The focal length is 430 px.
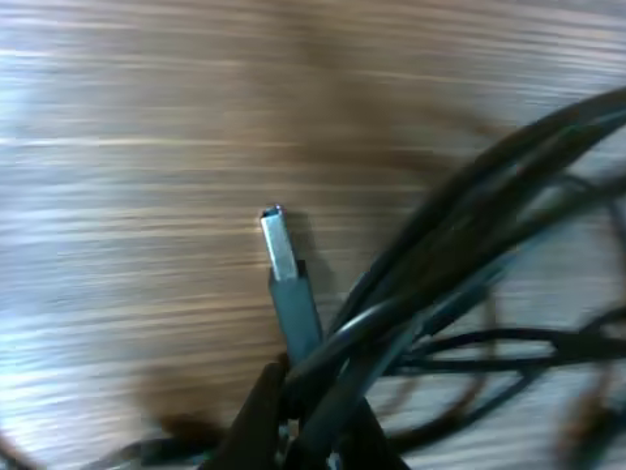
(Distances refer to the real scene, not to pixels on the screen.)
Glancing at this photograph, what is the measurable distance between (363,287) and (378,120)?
3.8 cm

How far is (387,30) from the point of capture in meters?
0.089

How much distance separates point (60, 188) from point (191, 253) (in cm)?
2.8

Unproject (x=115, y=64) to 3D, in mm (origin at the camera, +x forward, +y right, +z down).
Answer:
(77, -37, -31)

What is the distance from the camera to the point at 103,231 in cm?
8.4

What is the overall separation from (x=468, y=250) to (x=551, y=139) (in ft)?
0.116

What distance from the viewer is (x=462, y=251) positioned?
9.6 centimetres

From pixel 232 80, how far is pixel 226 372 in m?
0.065

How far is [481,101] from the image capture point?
0.322 ft

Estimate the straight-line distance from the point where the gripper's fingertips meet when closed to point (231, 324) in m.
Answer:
0.022

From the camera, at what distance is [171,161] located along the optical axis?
0.276 feet

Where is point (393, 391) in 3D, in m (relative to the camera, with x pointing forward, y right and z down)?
(0.112, 0.021, 0.041)

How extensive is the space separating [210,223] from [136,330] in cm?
2.8

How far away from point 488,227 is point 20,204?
0.099 m

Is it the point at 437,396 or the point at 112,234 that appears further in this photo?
the point at 437,396

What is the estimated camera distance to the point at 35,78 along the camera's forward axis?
0.075 m

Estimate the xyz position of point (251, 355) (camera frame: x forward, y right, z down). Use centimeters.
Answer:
(9.9, -1.5, 2.8)

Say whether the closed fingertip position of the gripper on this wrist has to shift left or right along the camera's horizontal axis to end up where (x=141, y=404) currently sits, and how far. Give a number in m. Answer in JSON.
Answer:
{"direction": "left", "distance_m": 0.037}

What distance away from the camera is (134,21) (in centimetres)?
7.7

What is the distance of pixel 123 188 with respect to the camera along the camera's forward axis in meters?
0.083

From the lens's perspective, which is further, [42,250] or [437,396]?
[437,396]

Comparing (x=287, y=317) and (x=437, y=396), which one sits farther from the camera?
(x=437, y=396)

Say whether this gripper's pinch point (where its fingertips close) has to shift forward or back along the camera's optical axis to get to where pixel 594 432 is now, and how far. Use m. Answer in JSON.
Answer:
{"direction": "forward", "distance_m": 0.037}

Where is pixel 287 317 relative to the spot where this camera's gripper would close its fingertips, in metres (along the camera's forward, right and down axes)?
(-0.001, -0.004, -0.016)

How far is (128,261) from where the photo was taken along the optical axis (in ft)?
0.285
